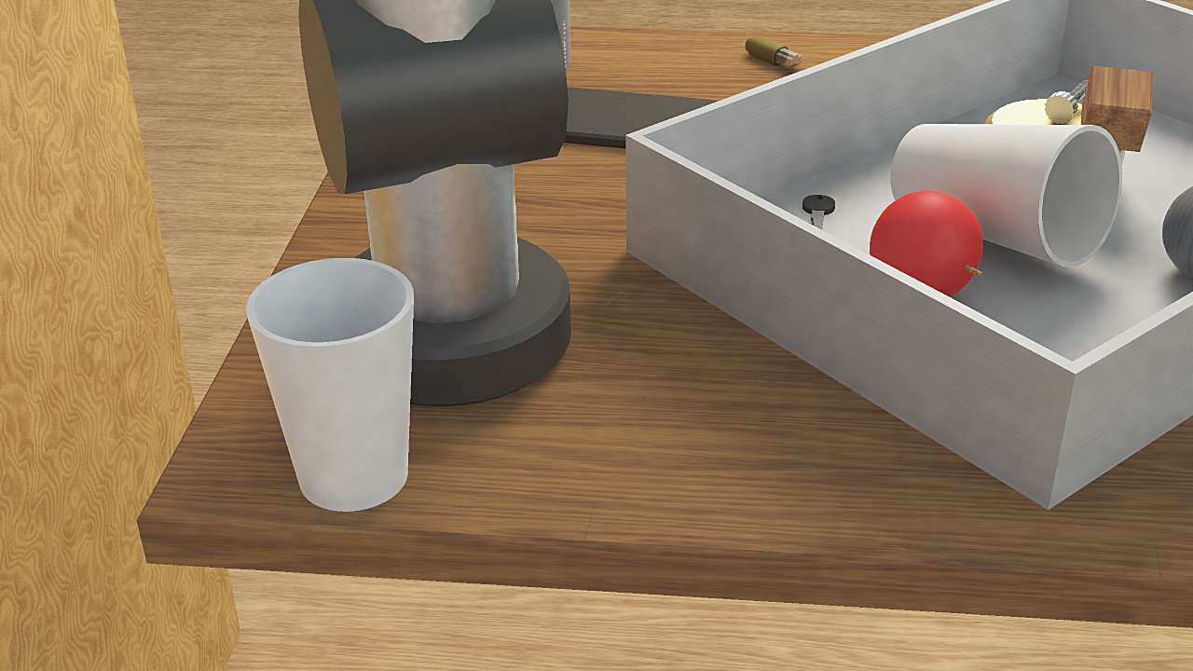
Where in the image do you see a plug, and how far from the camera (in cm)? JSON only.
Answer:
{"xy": [772, 52], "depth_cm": 108.3}

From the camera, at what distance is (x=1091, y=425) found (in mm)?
661

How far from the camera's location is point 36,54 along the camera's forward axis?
107.4 cm

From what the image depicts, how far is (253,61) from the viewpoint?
2873 mm

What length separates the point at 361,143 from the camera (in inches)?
26.06

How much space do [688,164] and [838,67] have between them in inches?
6.50

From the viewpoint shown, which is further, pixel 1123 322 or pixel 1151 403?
pixel 1123 322

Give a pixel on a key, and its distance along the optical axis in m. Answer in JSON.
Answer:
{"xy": [818, 208], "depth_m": 0.895}

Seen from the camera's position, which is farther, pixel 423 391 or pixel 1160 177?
pixel 1160 177

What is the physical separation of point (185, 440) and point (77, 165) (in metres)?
0.51

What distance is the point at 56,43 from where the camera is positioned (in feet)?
3.62

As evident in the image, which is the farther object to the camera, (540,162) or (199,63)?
(199,63)

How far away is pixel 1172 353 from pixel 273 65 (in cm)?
240.5

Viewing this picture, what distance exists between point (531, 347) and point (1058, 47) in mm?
517

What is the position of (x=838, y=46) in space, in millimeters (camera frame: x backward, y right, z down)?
(-1119, 182, -218)

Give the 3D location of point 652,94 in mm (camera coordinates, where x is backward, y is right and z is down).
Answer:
(-1031, 39, -167)

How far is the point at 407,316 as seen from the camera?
63.7 centimetres

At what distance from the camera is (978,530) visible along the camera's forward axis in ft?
2.17

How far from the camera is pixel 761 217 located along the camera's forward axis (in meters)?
0.76
